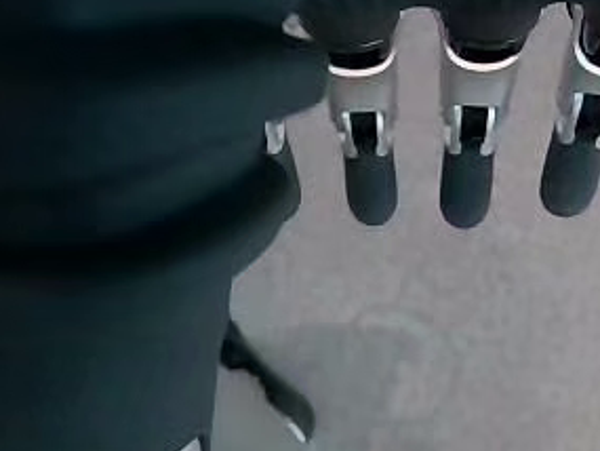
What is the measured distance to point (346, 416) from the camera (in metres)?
0.527

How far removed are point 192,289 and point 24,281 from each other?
15 mm

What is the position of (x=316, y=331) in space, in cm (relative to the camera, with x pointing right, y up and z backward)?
(1.3, -8.7, -54.7)

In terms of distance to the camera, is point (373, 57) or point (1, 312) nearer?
point (1, 312)

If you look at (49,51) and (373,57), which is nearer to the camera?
(49,51)

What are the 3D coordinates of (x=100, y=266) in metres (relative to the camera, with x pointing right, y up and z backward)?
(-0.018, -0.004, -0.065)

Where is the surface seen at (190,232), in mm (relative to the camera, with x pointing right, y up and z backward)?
(-11, -1, -69)

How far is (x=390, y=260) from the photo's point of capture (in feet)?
1.836

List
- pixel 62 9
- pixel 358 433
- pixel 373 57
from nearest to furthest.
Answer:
pixel 62 9 → pixel 373 57 → pixel 358 433

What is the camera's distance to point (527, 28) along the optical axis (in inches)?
5.70

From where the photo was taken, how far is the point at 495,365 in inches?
20.90

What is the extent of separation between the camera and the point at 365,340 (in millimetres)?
543

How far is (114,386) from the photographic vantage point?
72 mm

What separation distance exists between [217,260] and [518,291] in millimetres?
516

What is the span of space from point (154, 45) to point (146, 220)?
0.015 m

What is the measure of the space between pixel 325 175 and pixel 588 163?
407mm

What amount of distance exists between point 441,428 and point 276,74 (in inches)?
19.59

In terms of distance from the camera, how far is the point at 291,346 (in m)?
0.545

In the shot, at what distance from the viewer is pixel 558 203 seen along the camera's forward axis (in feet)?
0.660

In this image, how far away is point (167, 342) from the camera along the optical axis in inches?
2.85

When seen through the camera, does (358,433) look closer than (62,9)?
No

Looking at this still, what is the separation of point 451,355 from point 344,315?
0.316 feet

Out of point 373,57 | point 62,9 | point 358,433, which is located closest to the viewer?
point 62,9
